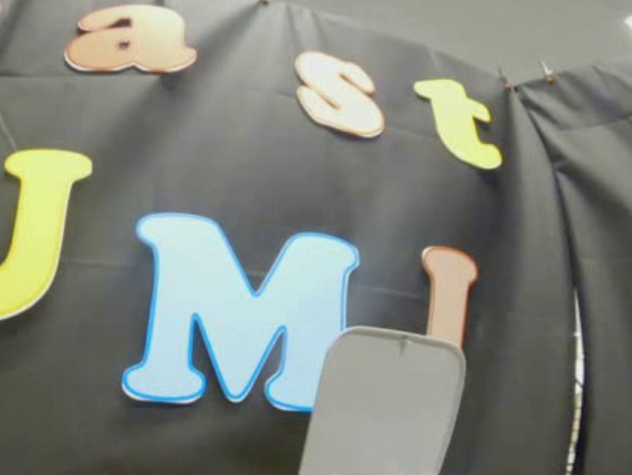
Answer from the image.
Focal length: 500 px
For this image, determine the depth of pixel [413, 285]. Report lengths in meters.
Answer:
1.004m
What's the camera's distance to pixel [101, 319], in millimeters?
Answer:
693mm
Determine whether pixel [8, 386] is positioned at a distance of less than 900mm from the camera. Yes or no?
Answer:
yes
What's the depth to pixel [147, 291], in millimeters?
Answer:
744mm
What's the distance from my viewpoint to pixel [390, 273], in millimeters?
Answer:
982mm
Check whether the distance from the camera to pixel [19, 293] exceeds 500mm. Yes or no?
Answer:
yes
